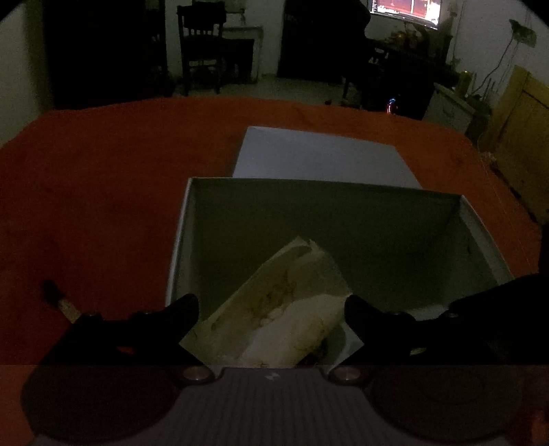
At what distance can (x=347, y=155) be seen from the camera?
1.662 ft

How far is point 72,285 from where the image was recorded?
0.281 m

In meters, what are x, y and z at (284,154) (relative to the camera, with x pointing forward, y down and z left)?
(0.482, -0.148, -0.023)

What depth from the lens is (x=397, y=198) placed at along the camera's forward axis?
0.945 feet

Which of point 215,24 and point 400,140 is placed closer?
point 400,140

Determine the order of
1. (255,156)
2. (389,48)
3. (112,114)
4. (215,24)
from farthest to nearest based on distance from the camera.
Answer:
(215,24) → (389,48) → (112,114) → (255,156)

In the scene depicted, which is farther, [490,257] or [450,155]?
[450,155]

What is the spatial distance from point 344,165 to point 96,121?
2.552 feet

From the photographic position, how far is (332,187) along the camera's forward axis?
0.270m

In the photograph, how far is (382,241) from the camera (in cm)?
33.9

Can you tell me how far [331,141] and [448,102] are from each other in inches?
40.67

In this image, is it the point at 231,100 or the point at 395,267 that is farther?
the point at 231,100

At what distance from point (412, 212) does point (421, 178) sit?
12.54 inches

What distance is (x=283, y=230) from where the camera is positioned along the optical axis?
281mm

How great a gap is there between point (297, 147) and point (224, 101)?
0.421 m

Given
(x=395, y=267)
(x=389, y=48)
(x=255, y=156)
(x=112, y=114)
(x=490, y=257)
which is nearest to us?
(x=490, y=257)

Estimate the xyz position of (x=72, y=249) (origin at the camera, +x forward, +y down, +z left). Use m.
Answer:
(0.320, 0.030, 0.323)

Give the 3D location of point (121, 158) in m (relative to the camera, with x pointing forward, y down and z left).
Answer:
(0.499, -0.166, 0.347)

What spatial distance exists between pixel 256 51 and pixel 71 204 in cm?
291.6

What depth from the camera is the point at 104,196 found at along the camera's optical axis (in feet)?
1.342

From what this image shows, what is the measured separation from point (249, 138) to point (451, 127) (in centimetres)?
114.6

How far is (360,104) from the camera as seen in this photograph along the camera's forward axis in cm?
202.9

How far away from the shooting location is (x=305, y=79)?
2.984 meters
